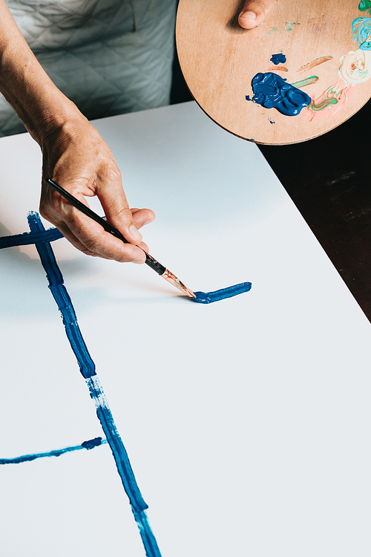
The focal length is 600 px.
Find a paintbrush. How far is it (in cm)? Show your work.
Position in the image: (120, 236)
Opposite edges: (47, 178), (194, 297)
Size in pixels = √((194 - 47)² + (297 - 178)²) = 189 px
Real size ≈ 17.5 cm
Distance from the camera = focal length · real size / size in pixels = 600 · 17.5 / 189 = 55.6 cm
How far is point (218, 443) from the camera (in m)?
0.519
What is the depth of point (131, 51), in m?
0.748
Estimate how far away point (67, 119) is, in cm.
55.3
